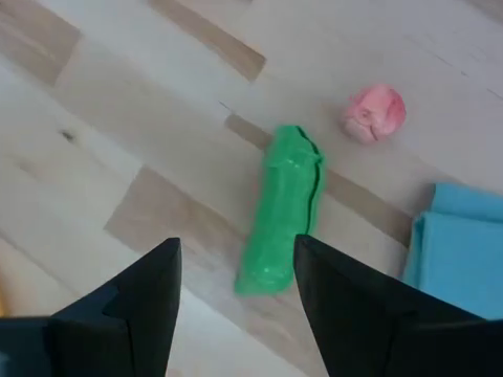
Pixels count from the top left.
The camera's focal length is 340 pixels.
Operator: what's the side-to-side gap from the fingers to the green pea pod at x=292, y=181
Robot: Right: 1.3 inches.
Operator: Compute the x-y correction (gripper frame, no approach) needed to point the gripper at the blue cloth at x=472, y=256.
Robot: Right: 4.6 inches, down: 1.1 inches.
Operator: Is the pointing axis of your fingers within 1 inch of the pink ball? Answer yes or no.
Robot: No.
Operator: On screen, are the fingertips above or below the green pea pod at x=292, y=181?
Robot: Below.
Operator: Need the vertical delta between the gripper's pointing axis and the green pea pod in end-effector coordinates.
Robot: Up: 0.2 inches.
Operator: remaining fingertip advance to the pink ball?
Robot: 2.6 inches.
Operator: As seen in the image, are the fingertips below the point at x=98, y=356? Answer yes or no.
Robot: No.
